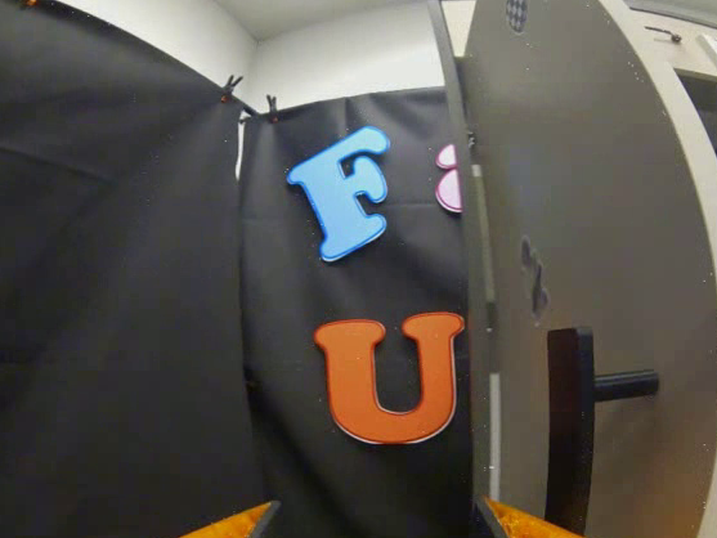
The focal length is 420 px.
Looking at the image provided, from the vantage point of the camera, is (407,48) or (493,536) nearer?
(493,536)

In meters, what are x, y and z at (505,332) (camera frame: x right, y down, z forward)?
(0.116, 0.055, 0.307)

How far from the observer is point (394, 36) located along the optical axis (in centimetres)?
148.3

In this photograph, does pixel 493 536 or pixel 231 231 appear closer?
pixel 493 536

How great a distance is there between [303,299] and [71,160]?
0.626 m

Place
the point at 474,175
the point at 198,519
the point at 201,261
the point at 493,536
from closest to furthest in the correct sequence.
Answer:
the point at 493,536 → the point at 474,175 → the point at 198,519 → the point at 201,261

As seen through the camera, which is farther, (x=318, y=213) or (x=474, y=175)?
(x=318, y=213)

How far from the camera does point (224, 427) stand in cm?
80.7

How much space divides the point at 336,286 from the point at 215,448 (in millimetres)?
501

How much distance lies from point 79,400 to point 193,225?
48.1 centimetres

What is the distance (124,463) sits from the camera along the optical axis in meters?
0.564

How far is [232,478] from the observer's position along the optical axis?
77.7cm

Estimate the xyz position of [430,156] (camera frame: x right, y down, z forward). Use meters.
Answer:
(0.175, -0.324, 0.988)

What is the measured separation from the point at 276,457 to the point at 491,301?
2.594 ft

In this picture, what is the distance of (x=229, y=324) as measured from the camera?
90.7 cm

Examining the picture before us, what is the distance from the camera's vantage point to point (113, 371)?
609 mm

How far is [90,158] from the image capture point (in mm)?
620

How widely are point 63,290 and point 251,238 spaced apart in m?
0.520

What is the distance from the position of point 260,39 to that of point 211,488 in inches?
82.31

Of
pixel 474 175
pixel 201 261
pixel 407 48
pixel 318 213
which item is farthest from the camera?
pixel 407 48

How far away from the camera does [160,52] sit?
2.459ft

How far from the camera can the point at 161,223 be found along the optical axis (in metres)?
0.772

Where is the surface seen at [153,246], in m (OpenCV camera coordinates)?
(-0.405, -0.062, 0.747)
